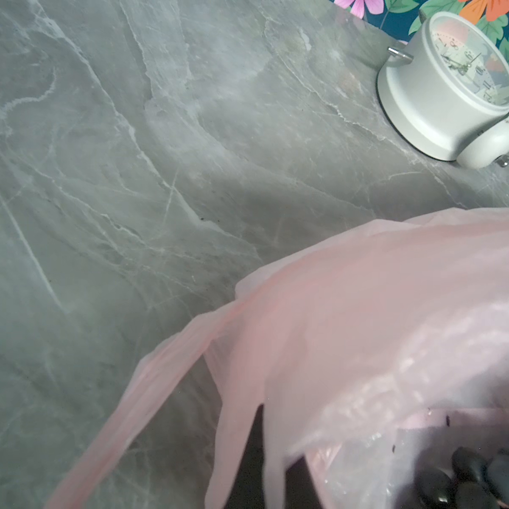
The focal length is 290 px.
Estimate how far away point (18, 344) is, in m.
0.122
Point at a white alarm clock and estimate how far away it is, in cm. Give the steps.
Pixel: (454, 98)
Edge pixels: (409, 43), (508, 161)
Size in the image = √((508 - 409)² + (161 - 43)²) = 154 px
Actual size ≈ 12.8 cm
Depth = focal length × actual size / size in the image = 290 × 12.8 / 154 = 24.1 cm
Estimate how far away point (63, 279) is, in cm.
13.5
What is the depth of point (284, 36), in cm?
25.2
